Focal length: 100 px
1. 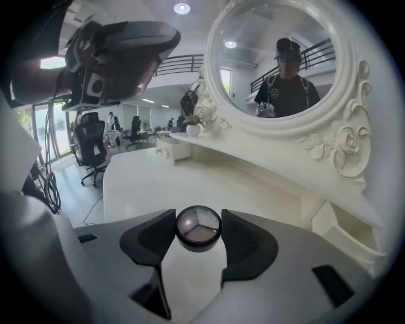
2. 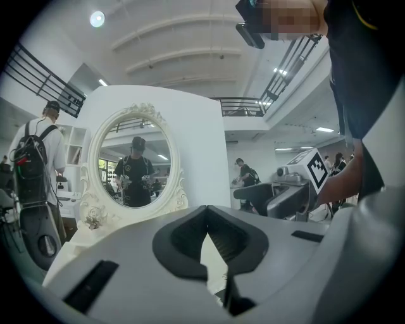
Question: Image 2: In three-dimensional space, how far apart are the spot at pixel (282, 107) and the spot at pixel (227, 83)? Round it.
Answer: 3.39 metres.

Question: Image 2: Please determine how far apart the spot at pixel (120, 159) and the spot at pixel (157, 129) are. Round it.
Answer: 0.33 metres.

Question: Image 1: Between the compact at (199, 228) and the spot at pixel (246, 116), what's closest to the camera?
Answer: The compact at (199, 228).

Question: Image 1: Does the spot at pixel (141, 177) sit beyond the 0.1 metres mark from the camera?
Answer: Yep.

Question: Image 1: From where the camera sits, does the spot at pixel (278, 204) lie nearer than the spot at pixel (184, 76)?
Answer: Yep.

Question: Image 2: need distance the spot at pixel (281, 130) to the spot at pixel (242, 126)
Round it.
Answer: 1.68 metres.

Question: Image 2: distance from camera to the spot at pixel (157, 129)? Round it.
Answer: 0.64 metres.

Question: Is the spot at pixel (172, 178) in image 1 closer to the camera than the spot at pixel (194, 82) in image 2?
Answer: Yep.

